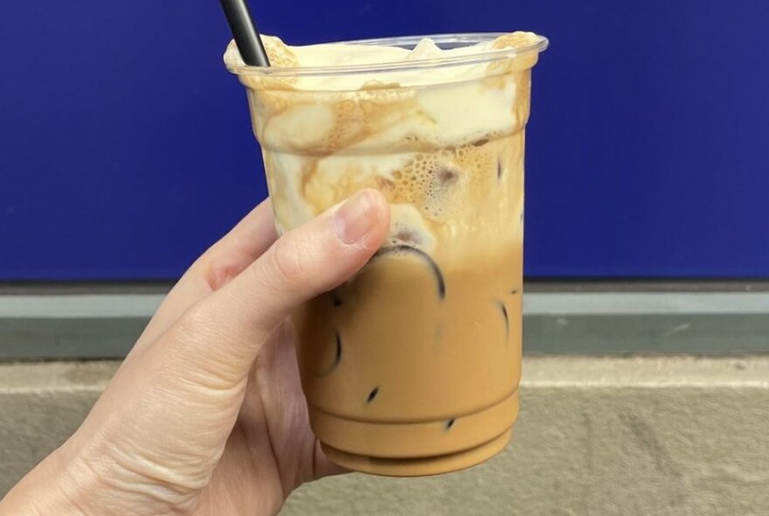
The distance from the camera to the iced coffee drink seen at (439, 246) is 378 mm.
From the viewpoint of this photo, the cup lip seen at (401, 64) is 362 mm away.
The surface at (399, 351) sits 387 mm from the camera.
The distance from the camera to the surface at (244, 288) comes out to 387 mm.
